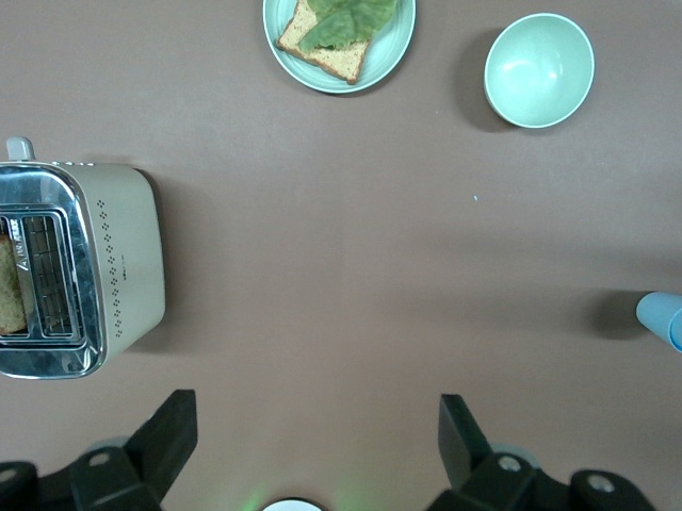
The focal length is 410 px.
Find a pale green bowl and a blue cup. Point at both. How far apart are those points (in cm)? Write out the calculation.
Pale green bowl: pixel (538, 77), depth ≈ 55.0 cm
Blue cup: pixel (659, 309), depth ≈ 56.8 cm
Offset in the image plane ≈ 36.0 cm
Depth offset = 56.8 - 55.0 = 1.8 cm
Straight-line distance = √(offset in the image plane² + depth offset²) = √(36.0² + 1.8²) = 36.0 cm
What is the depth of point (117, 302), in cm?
50.6
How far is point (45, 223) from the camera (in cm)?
46.2
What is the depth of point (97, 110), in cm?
59.6
